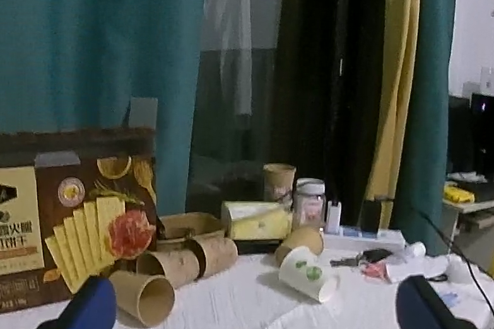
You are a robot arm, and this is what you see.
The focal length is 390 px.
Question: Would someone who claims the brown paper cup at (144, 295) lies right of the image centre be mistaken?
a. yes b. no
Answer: a. yes

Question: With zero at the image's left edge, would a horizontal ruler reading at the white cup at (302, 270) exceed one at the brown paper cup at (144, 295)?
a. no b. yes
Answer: b. yes

